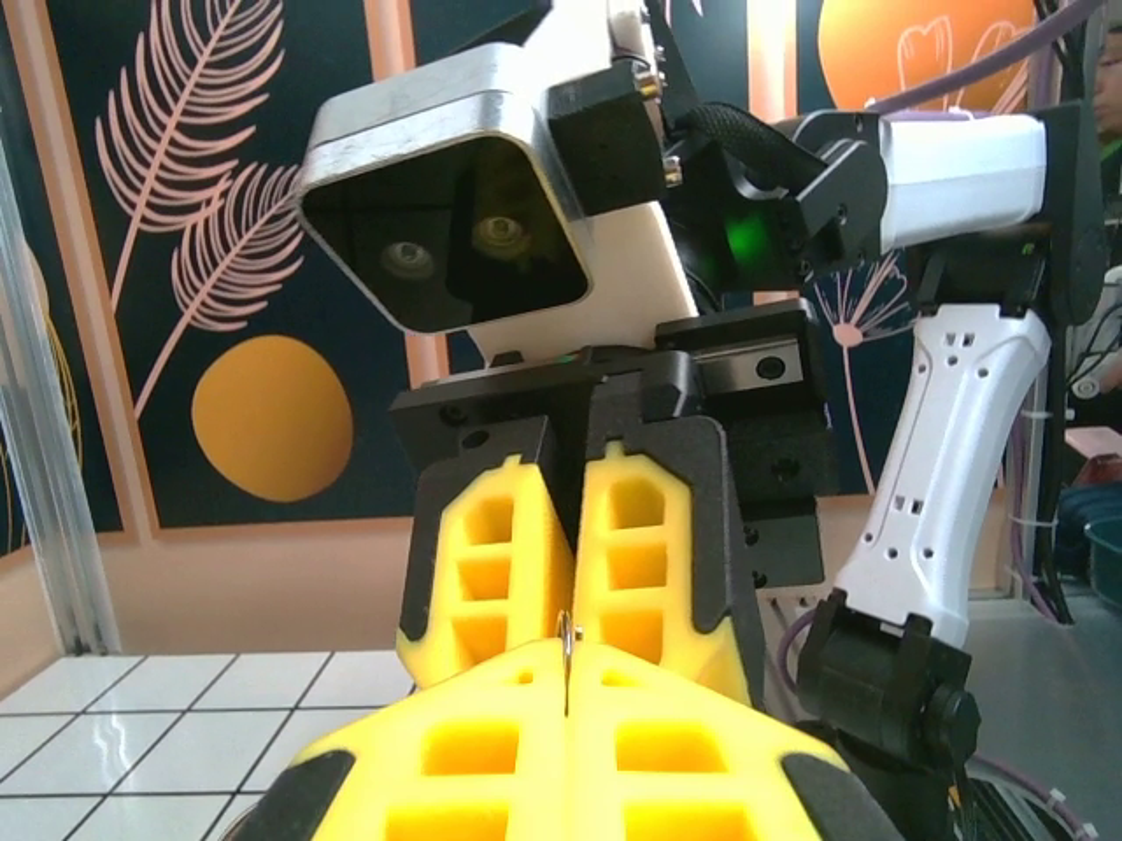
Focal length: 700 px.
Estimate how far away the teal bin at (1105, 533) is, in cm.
68.2
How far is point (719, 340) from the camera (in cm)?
15.3
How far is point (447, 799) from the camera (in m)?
0.059
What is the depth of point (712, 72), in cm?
62.6
